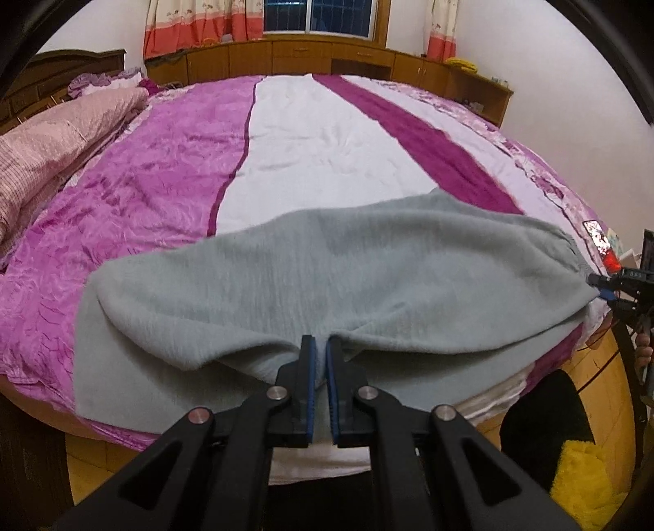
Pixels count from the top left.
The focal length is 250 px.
Need depth of pixel [448, 369] from the camera. (Unit: m) Answer in a sentence.
The image puts pixel [448, 369] at a depth of 0.144m.
Need depth of pixel [198, 84] from the camera. (Unit: m) Answer in a sentence.
The image puts pixel [198, 84] at a depth of 1.044m.
Need depth of pixel [437, 184] from the camera. (Unit: m) Answer in a sentence.
The image puts pixel [437, 184] at a depth of 0.315m.
Need depth of pixel [284, 89] from the camera. (Unit: m) Answer in a sentence.
The image puts pixel [284, 89] at a depth of 0.708m.
